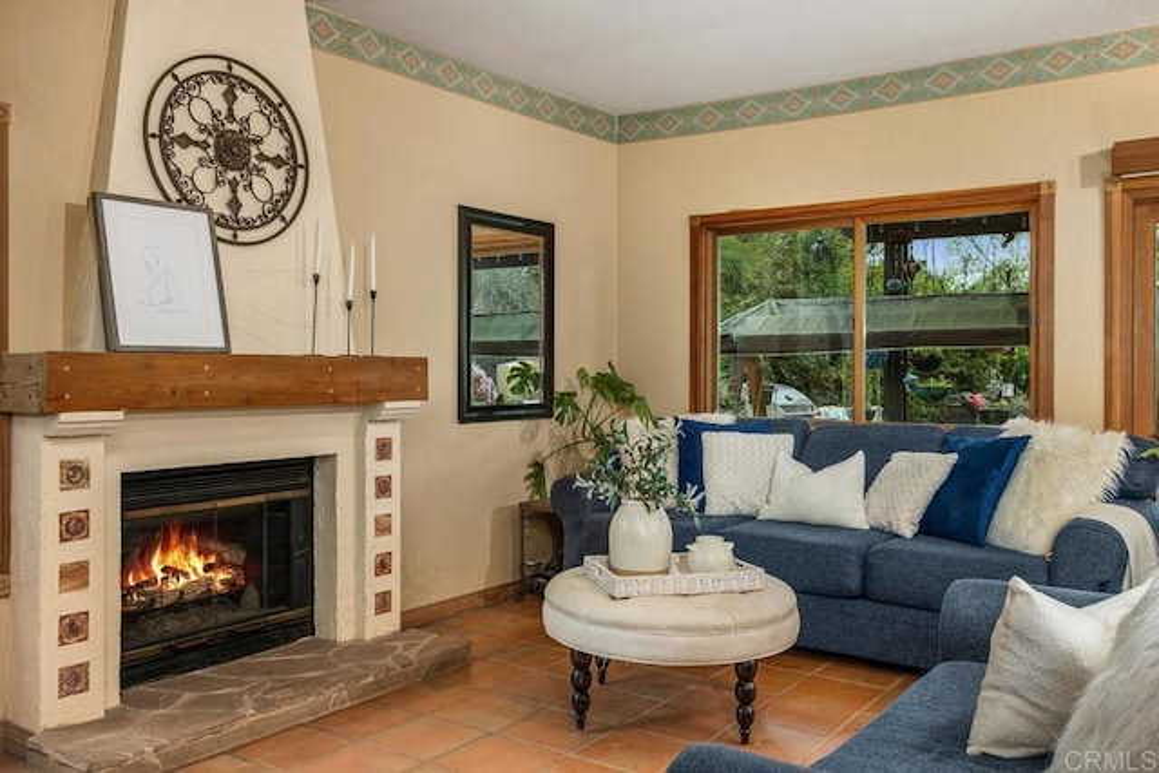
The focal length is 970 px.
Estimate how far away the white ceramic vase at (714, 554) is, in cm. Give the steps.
Edges: (686, 559), (735, 559)
Physical size ≈ 16.4 cm
Size in the image = 735 − 686 = 49 px
Distance = focal length × physical size / size in the image = 970 × 16.4 / 49 = 324.7 cm
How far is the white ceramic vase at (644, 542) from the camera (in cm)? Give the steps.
Edges: (639, 500), (639, 575)
Physical size ≈ 24.5 cm
Size in the image = 575 − 500 = 75 px
Distance = focal length × physical size / size in the image = 970 × 24.5 / 75 = 316.9 cm
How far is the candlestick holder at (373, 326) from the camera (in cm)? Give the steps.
Edges: (373, 290), (373, 355)
Physical size ≈ 28.9 cm
Size in the image = 355 − 290 = 65 px
Distance = focal length × physical size / size in the image = 970 × 28.9 / 65 = 431.3 cm
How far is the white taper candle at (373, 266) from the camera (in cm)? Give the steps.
Edges: (372, 234), (372, 299)
Physical size ≈ 25.9 cm
Size in the image = 299 − 234 = 65 px
Distance = focal length × physical size / size in the image = 970 × 25.9 / 65 = 386.5 cm
